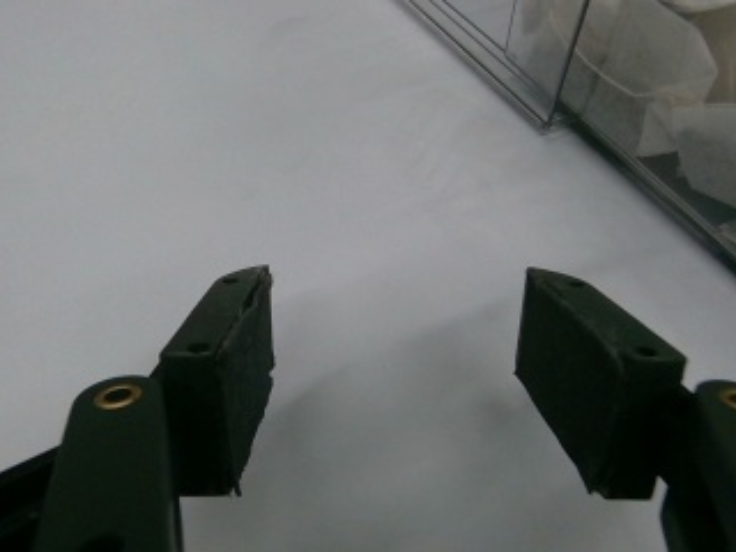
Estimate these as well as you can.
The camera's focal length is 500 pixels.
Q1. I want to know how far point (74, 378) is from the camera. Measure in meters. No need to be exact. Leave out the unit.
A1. 0.12

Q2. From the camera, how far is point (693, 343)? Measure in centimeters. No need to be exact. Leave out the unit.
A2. 12

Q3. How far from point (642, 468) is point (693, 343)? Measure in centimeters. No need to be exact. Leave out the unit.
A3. 6

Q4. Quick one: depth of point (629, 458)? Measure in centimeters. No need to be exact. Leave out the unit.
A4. 7

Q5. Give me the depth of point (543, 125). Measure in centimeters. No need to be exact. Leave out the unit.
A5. 16

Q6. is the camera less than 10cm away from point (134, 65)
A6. No

